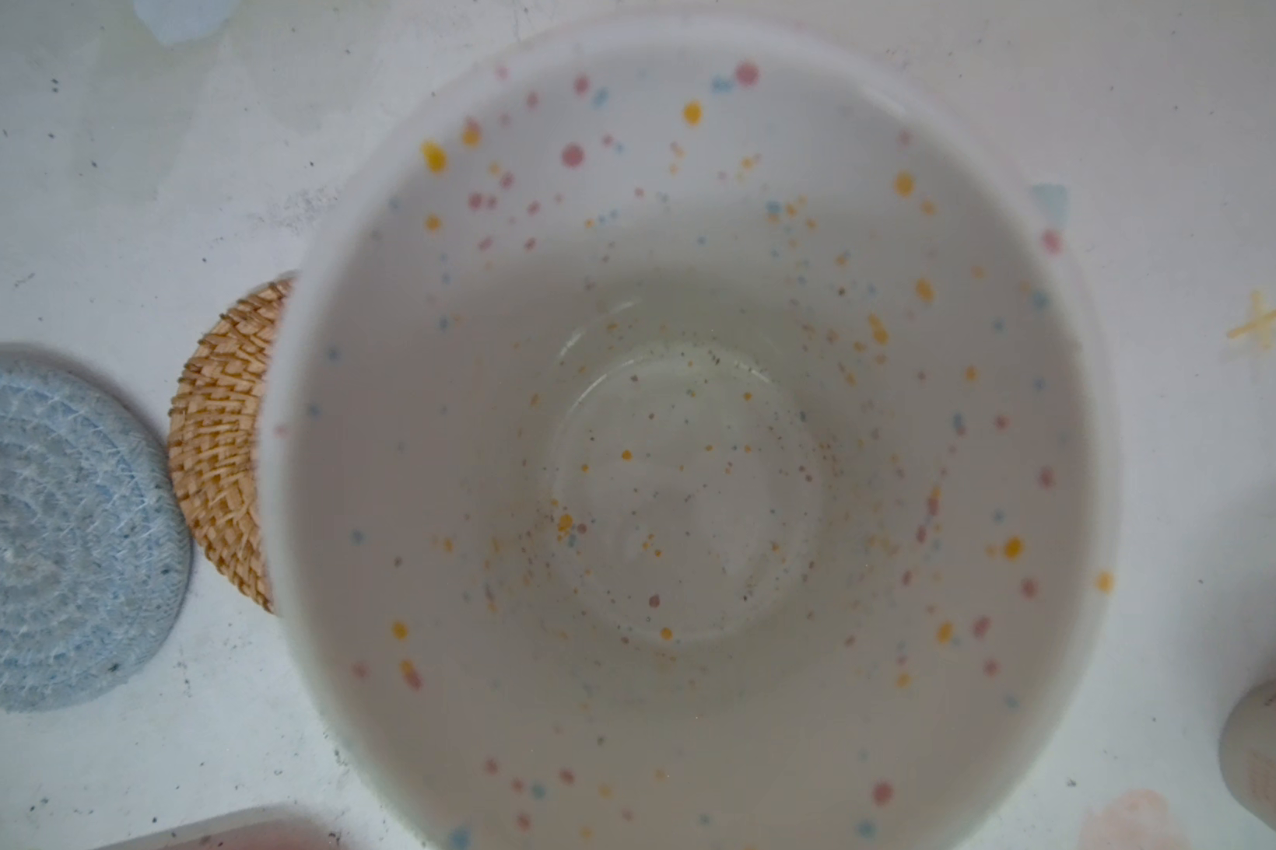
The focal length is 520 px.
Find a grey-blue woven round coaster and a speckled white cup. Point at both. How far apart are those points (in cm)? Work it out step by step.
Grey-blue woven round coaster: pixel (71, 550), depth ≈ 16.7 cm
Speckled white cup: pixel (688, 483), depth ≈ 14.9 cm
Gap in the image plane ≈ 19.8 cm
Depth gap = 16.7 - 14.9 = 1.8 cm
Straight-line distance = sqrt(gap in the image plane^2 + depth gap^2) = sqrt(19.8^2 + 1.8^2) = 19.9 cm
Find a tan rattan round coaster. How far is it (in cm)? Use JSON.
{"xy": [216, 405], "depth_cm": 16.6}
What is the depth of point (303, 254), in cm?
16.8
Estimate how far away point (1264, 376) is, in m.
0.174
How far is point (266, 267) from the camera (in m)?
0.168
